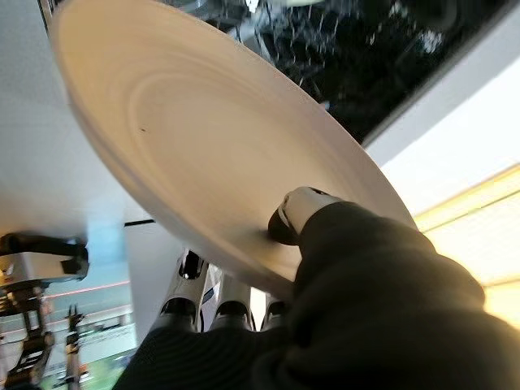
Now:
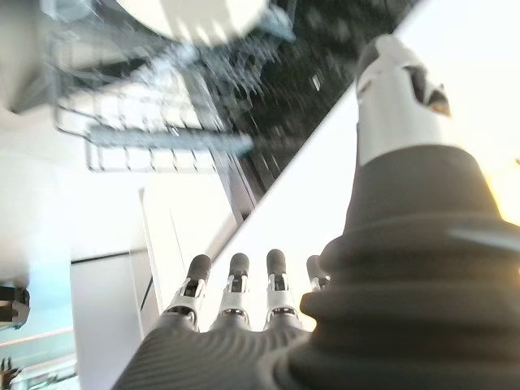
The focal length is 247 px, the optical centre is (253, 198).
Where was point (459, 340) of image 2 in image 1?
on the gripper
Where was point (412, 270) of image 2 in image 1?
on the gripper
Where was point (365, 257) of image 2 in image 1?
on the gripper
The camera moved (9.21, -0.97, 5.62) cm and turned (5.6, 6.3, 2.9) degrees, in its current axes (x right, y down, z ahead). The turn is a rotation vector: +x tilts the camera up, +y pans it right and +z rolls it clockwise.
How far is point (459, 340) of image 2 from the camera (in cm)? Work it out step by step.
Same point in image 1: it moves with the camera, so can't triangulate
Estimated depth ≈ 4.1 cm
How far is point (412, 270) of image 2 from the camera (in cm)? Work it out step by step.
Same point in image 1: it moves with the camera, so can't triangulate
Estimated depth ≈ 5.0 cm
